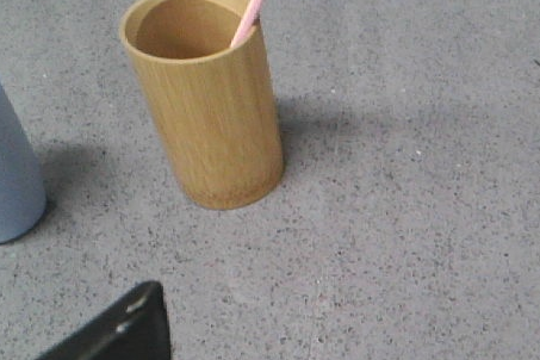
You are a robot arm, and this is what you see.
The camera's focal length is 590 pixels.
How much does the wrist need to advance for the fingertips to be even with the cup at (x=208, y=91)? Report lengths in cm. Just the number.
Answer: 22.0
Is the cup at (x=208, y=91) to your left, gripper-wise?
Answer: yes
